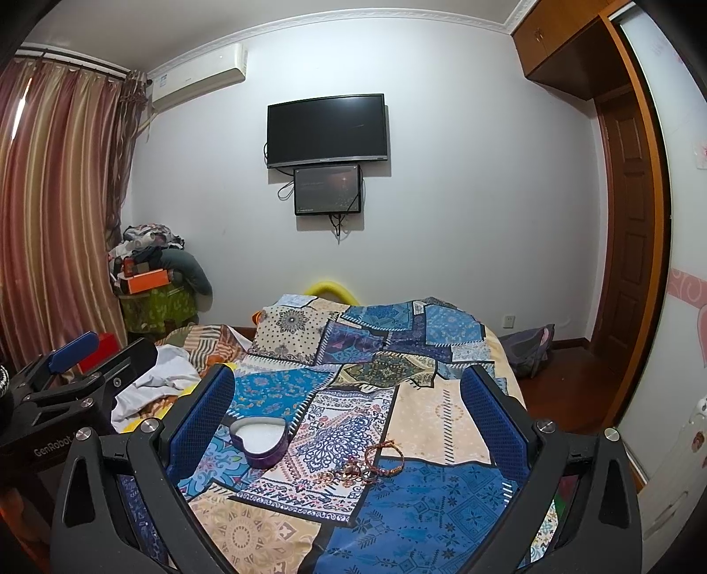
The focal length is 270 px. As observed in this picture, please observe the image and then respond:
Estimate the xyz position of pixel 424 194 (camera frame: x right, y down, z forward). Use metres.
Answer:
(0.473, -0.577, 1.500)

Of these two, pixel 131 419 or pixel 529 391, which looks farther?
pixel 529 391

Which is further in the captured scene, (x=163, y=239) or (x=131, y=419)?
(x=163, y=239)

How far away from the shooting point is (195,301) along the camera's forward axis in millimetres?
1831

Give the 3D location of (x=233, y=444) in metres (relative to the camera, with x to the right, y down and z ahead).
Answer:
(-0.184, 0.253, 0.376)

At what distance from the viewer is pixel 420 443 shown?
0.348 m

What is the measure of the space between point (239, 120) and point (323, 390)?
71.07 inches

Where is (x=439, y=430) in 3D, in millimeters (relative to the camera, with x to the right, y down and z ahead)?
(155, 226, 385)

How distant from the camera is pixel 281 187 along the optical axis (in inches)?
62.72

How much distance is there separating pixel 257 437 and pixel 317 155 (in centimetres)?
148.3

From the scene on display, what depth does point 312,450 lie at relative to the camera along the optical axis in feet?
1.108

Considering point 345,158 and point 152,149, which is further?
point 152,149

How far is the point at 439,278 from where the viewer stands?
63.98 inches

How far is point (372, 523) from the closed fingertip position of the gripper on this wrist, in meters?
0.207

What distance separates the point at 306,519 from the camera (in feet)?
0.687

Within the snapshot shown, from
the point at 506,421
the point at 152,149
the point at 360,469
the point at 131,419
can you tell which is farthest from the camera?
the point at 152,149

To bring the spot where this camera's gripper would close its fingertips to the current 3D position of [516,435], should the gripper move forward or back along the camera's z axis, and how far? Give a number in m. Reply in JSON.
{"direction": "back", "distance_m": 0.061}

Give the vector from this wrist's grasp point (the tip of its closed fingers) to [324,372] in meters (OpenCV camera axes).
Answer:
(-0.052, 0.165, 0.532)

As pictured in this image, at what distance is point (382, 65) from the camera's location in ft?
4.234

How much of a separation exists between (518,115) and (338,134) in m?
1.230

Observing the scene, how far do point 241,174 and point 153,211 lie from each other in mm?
862

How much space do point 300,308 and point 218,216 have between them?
1.195m

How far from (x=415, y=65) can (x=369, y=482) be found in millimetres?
2011

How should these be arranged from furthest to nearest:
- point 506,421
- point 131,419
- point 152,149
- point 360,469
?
point 152,149
point 131,419
point 360,469
point 506,421

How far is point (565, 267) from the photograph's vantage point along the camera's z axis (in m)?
1.468

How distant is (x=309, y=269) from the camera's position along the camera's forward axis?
171.1 centimetres

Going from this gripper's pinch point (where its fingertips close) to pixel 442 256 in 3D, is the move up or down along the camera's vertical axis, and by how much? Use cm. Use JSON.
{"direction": "up", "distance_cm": 25.3}
